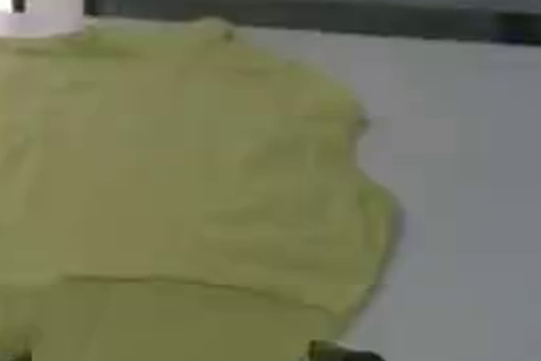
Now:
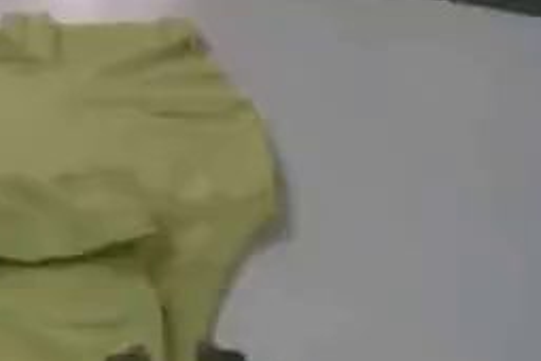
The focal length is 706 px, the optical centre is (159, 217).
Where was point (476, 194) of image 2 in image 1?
[464, 208]
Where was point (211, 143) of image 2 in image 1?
[204, 195]
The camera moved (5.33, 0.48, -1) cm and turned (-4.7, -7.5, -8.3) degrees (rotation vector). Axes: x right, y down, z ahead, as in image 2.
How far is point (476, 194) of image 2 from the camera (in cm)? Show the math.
Same point in image 1: (464, 208)
Lens distortion: small
With the camera's turn undone = (464, 208) rotated by (4.7, 7.5, 8.3) degrees = (584, 202)
Parallax in x = 584 - 476 = 108 px
Pixels from centre = 584 - 159 = 425 px
Depth = (focal length × move right - pixels from centre × move ahead) / parallax = (706 × 5.33 - 425 × (-1)) / 108 = (3762.98 - (-425)) / 108 = 4187.98 / 108 = 38.8 cm
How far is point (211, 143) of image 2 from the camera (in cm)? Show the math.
Same point in image 1: (204, 195)
Lens distortion: small
With the camera's turn undone = (204, 195) rotated by (4.7, 7.5, 8.3) degrees = (305, 150)
Parallax in x = 305 - 211 = 94 px
Pixels from centre = 305 - 159 = 146 px
Depth = (focal length × move right - pixels from centre × move ahead) / parallax = (706 × 5.33 - 146 × (-1)) / 94 = (3762.98 - (-146)) / 94 = 3908.98 / 94 = 41.6 cm
